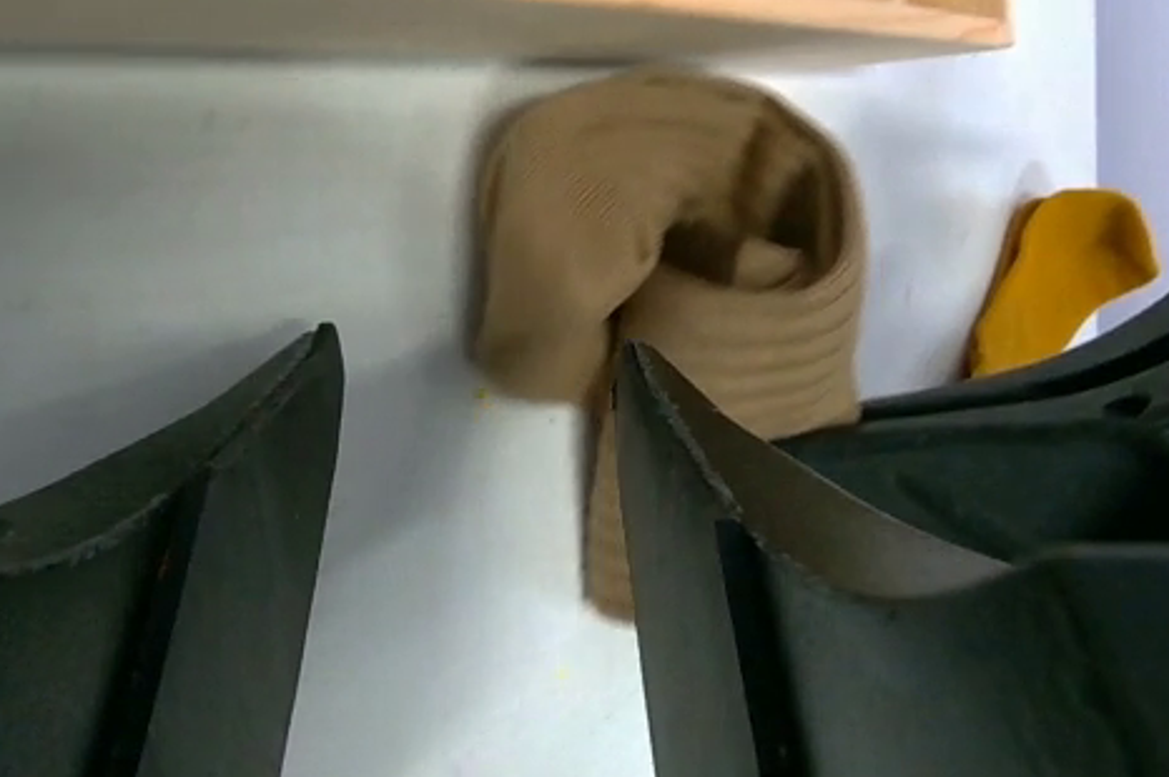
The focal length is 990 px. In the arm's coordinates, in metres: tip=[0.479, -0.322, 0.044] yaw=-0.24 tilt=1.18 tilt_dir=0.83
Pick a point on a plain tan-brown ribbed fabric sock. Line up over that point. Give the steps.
Plain tan-brown ribbed fabric sock: at (666, 211)
Spot straight below the gripper: (360, 354)
Gap right in the picture ~ 0.053 m
Gap up in the picture ~ 0.027 m
Picture right, in the arm's axes = (cos(yaw), sin(yaw)) = (cos(-0.24), sin(-0.24)) = (0.971, -0.238)
Picture up, in the arm's axes = (-sin(yaw), cos(yaw)) = (0.238, 0.971)
Move = gap right * picture right + gap up * picture up = 0.053 * (0.971, -0.238) + 0.027 * (0.238, 0.971) = (0.058, 0.014) m
New position = tip + move = (0.479, -0.322) + (0.058, 0.014) = (0.537, -0.308) m
Distance to move = sqrt(0.058**2 + 0.014**2) = 0.060 m
Lined up before moving (within 0.02 m)? 0.060 >= 0.02, so no
